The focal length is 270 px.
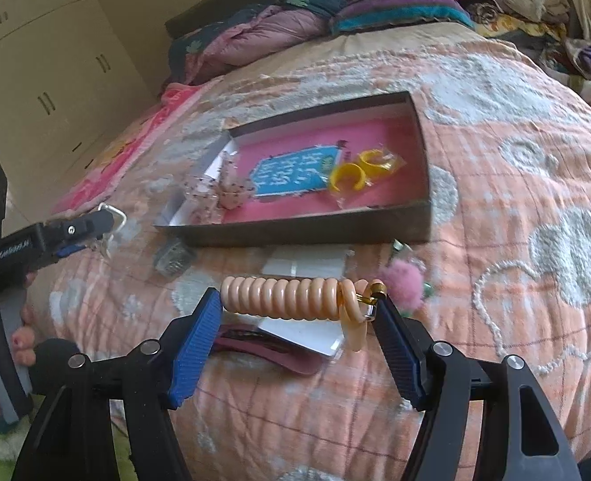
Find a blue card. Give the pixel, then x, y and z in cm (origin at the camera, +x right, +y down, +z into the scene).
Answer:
(294, 174), at (-0.1, -7.8, 31.7)

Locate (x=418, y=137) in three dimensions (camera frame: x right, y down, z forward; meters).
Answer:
(0.137, -0.113, 0.266)

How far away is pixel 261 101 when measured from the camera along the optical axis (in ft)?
1.840

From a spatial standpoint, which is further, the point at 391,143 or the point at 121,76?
the point at 121,76

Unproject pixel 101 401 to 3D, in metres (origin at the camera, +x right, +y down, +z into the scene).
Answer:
(-0.054, 0.046, 0.052)

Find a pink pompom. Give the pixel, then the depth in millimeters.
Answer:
(405, 283), 163 millimeters

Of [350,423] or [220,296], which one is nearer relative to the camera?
[220,296]

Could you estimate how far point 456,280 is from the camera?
17.2 cm

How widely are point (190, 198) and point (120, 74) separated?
9.400 ft

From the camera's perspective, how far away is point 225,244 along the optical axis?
0.276 metres

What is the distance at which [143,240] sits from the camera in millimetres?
360

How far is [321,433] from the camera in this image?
14.7 centimetres

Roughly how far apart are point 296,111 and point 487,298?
34.8 cm

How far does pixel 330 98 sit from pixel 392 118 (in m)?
0.165

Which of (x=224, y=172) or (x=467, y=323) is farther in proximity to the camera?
(x=224, y=172)

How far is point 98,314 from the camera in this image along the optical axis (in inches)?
12.05

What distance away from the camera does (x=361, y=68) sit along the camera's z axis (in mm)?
527

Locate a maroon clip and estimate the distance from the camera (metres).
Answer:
(254, 349), 0.182 metres

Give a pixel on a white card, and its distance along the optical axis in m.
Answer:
(303, 329), 0.187 m

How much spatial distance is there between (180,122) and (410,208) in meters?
0.830

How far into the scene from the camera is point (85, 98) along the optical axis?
5.469 feet

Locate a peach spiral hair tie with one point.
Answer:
(285, 296)

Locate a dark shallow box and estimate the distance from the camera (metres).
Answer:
[312, 227], 0.217 metres
